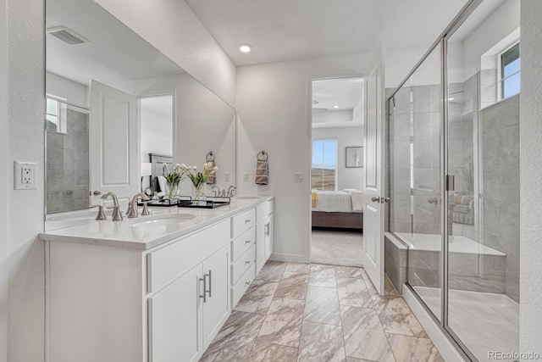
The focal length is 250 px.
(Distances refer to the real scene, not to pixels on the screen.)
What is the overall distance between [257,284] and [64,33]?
229 centimetres

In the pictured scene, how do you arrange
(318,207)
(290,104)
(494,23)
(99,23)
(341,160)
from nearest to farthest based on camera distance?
1. (99,23)
2. (494,23)
3. (290,104)
4. (318,207)
5. (341,160)

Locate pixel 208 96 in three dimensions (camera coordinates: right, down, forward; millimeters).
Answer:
(-642, -873, 2541)

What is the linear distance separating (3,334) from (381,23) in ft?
10.7

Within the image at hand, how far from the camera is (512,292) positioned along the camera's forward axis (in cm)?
177

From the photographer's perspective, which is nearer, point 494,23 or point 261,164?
point 494,23

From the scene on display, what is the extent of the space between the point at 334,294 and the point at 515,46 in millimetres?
2423

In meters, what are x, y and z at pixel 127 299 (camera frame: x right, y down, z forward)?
(-0.55, 0.45, 0.94)

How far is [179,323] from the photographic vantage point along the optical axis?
1.12m

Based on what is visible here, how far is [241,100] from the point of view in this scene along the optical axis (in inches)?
126

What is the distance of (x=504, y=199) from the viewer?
185 centimetres

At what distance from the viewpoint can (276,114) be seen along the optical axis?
3.08 metres

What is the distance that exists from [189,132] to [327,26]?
1.68 m

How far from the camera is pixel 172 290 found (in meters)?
1.07

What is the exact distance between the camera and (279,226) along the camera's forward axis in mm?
3088

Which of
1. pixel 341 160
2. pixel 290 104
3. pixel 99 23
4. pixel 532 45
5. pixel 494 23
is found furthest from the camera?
pixel 341 160

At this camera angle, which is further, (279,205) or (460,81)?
(279,205)

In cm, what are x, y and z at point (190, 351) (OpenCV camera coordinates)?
(-40, 84, 122)

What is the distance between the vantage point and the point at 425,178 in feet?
7.50

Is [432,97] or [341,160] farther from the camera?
[341,160]

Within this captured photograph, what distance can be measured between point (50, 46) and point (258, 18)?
172 cm

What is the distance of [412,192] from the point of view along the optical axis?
100 inches

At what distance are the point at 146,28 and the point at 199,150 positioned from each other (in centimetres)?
107
